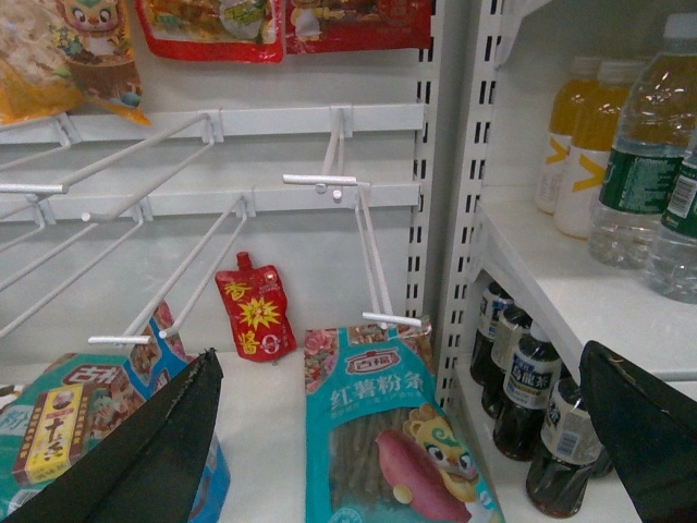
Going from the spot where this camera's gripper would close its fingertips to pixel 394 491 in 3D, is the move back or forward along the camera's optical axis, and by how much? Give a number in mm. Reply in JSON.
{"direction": "forward", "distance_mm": 339}

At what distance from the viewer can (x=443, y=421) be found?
0.52 metres

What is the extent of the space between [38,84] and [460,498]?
60.5cm

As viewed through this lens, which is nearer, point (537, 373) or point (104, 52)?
point (104, 52)

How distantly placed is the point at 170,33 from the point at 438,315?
1.789ft

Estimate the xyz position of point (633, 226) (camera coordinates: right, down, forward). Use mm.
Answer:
(261, -45, 414)

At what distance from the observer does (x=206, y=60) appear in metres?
0.46

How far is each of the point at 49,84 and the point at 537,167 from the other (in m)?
0.58

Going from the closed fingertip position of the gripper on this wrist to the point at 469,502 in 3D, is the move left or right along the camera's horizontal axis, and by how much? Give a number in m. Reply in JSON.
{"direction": "right", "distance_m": 0.103}

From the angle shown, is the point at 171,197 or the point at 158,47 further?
the point at 171,197

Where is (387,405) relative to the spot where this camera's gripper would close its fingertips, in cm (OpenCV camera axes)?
(2.6, 14.0, 43.5)

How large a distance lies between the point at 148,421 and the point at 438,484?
1.430 feet

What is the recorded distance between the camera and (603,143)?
1.442 ft

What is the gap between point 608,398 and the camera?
91 millimetres

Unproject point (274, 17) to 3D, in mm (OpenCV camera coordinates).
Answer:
(-86, -263, 445)

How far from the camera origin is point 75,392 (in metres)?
0.50

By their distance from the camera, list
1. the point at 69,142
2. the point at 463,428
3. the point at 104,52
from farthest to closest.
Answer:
the point at 463,428
the point at 69,142
the point at 104,52

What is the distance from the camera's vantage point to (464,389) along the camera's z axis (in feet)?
2.32

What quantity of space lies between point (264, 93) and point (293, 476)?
448 millimetres

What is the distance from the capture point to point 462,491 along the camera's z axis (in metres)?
0.45

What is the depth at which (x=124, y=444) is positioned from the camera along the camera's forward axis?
0.232ft

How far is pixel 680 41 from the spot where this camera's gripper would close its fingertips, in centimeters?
41.5

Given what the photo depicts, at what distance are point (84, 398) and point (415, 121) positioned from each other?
49.9 cm

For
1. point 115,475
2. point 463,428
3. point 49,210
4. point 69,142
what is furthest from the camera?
point 463,428

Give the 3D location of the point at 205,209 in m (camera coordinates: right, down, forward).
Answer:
(-0.195, -0.081, 0.555)

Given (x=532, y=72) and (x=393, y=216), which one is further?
(x=393, y=216)

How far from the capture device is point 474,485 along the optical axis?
460 millimetres
